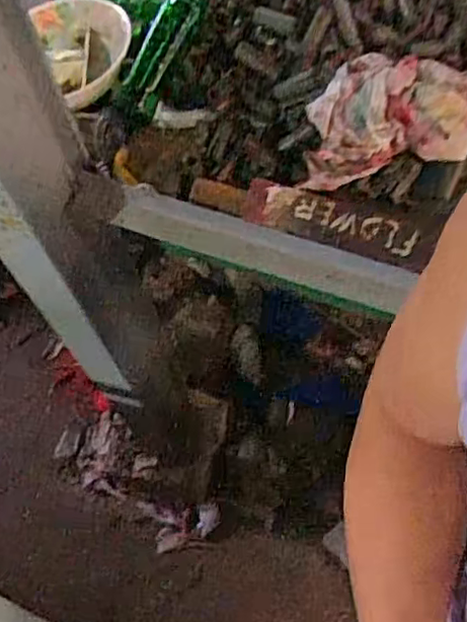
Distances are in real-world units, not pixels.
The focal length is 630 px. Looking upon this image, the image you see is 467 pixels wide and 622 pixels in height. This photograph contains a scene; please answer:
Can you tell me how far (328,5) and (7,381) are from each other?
127.4 centimetres

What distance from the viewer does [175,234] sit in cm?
80.6

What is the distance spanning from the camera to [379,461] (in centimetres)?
47.0

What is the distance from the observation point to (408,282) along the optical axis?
0.713 metres

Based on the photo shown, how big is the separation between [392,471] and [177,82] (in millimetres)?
599

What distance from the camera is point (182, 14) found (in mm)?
835

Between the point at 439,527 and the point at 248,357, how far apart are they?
0.664 metres

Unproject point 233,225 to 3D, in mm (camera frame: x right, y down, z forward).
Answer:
(0, -98, 780)

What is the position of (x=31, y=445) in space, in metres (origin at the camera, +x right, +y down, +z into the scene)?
(-0.548, 0.369, 1.679)

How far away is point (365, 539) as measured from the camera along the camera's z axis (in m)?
0.461

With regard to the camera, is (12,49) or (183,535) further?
(183,535)

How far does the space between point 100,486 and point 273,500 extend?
46.5 cm

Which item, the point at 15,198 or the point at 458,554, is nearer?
the point at 458,554

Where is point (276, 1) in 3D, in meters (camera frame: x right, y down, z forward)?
(0.054, -0.380, 0.854)

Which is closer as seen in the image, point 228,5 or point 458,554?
point 458,554

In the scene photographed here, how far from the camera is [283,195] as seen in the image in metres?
0.747

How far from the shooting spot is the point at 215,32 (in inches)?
33.57

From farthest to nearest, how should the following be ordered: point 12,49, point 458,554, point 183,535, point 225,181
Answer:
point 183,535, point 225,181, point 12,49, point 458,554

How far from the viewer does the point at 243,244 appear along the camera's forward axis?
777 millimetres

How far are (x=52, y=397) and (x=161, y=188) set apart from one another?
3.460 feet

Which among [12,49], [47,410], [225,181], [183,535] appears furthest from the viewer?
[47,410]

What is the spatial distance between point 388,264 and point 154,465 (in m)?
0.895

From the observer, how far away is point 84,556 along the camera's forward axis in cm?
145.9
